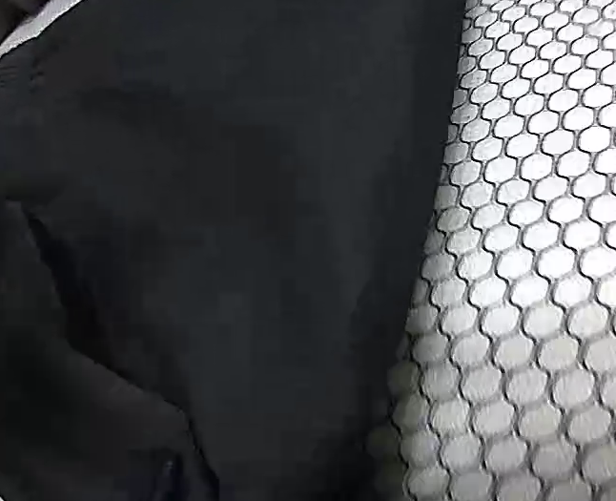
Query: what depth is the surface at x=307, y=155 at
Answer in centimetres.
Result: 17.0 cm
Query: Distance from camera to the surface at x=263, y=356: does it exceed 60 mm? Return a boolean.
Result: true
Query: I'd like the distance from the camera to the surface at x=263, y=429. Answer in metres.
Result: 0.129 m
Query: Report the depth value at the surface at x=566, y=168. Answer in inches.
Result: 5.9 in
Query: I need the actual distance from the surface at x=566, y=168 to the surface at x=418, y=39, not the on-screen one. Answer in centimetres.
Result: 6.3 cm
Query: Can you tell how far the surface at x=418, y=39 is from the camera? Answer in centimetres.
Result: 17.7 cm
